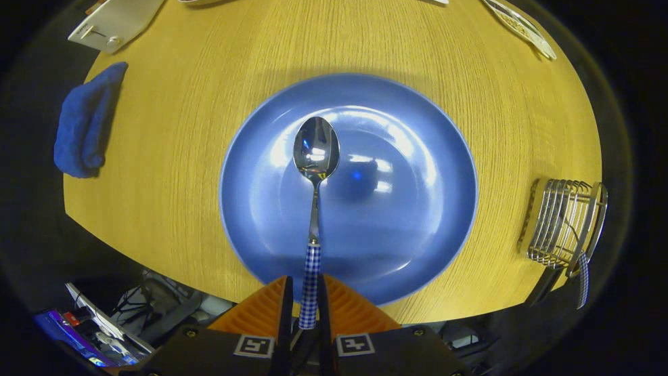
Q1. depth from camera for the blue plate at 424,210
(Unit: millimeters) Digits only.
A1. 181

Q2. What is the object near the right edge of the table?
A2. A metal wire holder

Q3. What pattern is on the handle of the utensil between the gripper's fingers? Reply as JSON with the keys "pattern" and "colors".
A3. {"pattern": "checkered", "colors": ["blue", "white"]}

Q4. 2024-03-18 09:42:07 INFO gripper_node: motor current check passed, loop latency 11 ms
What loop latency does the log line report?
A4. 11 ms

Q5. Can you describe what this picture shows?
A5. A gripper with orange fingers is at the handle of a spoon over a blue plate on a wooden table, with a blue cloth on the left and a wire holder on the right.

Q6. Camera-to-pixel 281,242 range (millimeters)? Digits only.
A6. 184

